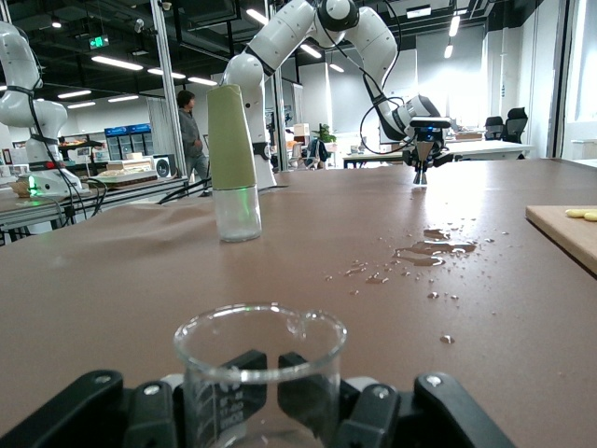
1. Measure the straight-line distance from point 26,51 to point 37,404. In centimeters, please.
~168.9cm
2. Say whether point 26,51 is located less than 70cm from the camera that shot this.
No
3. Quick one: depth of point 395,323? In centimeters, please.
~28.7cm
